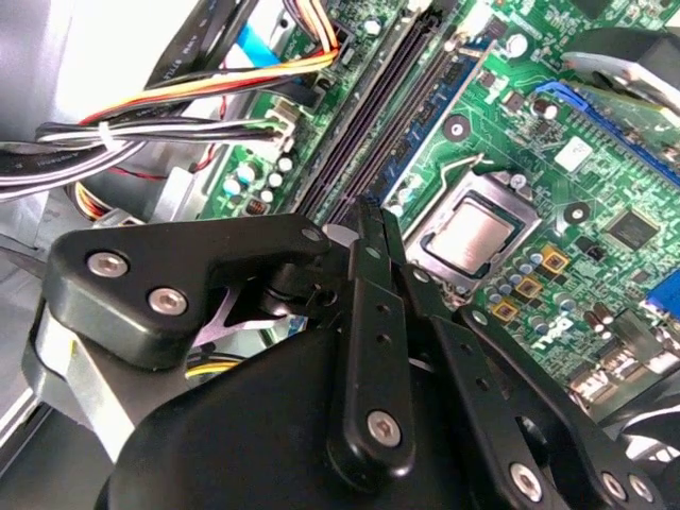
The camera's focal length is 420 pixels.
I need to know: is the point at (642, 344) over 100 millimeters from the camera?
yes
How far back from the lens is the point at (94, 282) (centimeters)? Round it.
Estimated at 7 centimeters.
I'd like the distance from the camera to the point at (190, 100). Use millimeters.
135 millimeters or so.
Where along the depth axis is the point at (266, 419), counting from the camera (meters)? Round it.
About 0.07 meters.
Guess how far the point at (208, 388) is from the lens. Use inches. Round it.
That's 3 inches.
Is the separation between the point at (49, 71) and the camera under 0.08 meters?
no
